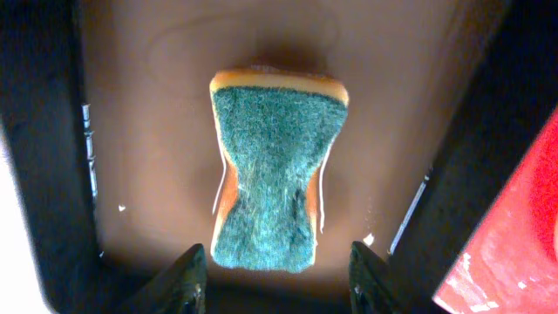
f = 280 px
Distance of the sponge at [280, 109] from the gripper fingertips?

2.1 in.

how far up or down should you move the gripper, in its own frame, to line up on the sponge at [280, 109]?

1.7 in up.

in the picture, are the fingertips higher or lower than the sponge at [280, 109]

Lower.

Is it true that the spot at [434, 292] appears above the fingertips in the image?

No.

